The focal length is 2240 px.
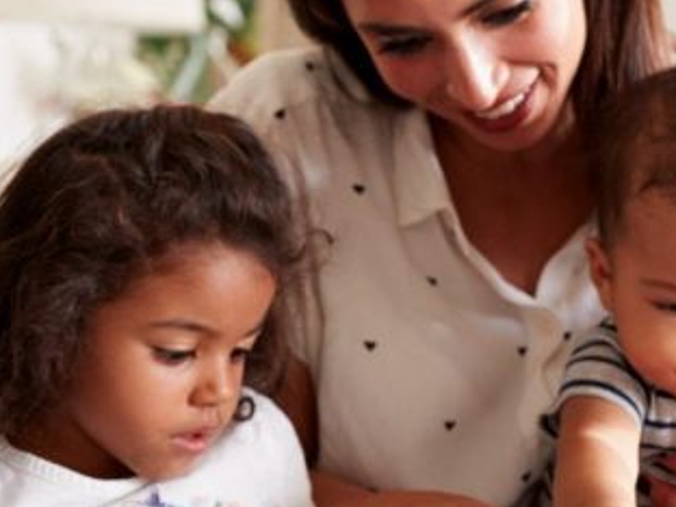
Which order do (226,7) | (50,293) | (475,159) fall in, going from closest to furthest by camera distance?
(50,293), (475,159), (226,7)

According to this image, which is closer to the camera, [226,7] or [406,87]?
[406,87]

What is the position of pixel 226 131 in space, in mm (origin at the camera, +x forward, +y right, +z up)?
(1793, -90, 98)

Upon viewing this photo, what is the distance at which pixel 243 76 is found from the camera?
6.69 feet

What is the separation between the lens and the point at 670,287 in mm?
1704

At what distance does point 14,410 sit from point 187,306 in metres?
0.16

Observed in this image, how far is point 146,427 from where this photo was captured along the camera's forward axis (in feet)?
5.51

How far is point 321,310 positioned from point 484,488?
0.20 meters

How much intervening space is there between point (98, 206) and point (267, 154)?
18 cm

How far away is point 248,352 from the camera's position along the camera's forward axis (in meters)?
1.80

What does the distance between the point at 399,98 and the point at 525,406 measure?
306 mm

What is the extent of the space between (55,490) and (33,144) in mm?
351

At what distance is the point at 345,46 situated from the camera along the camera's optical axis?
6.48ft

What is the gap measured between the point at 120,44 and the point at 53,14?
33.5 inches

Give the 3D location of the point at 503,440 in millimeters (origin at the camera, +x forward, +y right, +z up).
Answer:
(1882, 139, -157)

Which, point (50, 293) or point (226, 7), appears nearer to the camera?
point (50, 293)

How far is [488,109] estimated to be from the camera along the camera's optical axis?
1.79 metres

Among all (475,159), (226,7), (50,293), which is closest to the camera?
(50,293)

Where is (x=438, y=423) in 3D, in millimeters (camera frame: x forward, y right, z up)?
(1895, 85, -143)

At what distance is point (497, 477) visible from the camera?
74.1 inches

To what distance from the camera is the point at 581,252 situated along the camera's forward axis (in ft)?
6.23

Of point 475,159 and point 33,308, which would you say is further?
point 475,159

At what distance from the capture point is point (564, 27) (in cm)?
180
